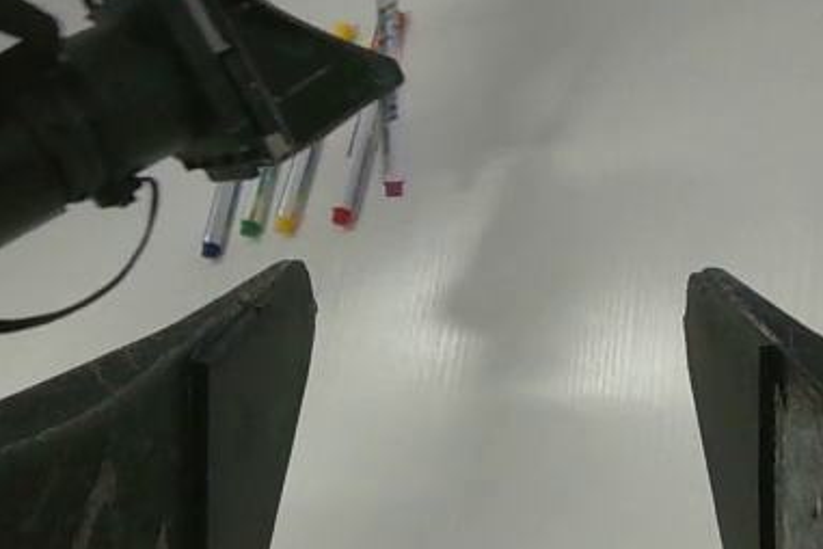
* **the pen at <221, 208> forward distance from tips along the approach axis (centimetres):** 23.6
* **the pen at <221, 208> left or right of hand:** left
